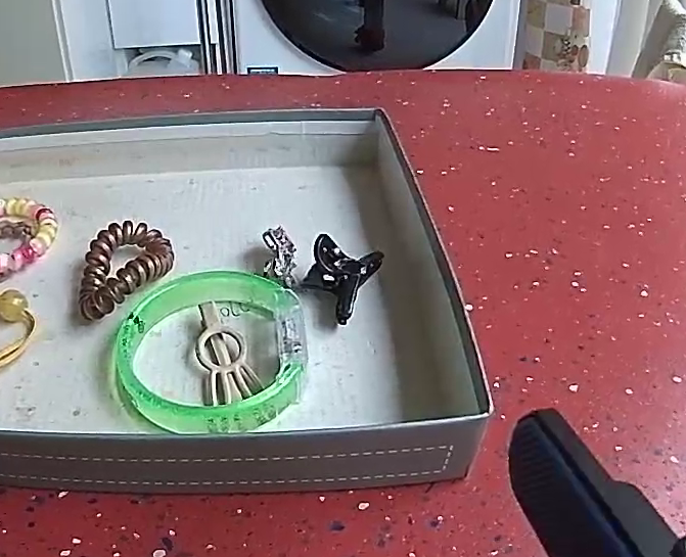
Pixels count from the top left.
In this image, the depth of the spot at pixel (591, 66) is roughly 137cm.
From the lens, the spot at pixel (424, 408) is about 23cm away.
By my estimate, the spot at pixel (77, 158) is 33cm from the camera.
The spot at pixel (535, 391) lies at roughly 24cm from the camera.
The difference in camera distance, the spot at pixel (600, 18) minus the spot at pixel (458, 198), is 100cm.
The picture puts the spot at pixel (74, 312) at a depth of 25cm.
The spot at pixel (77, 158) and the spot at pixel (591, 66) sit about 135cm from each other.
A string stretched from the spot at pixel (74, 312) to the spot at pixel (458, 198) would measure 21cm.
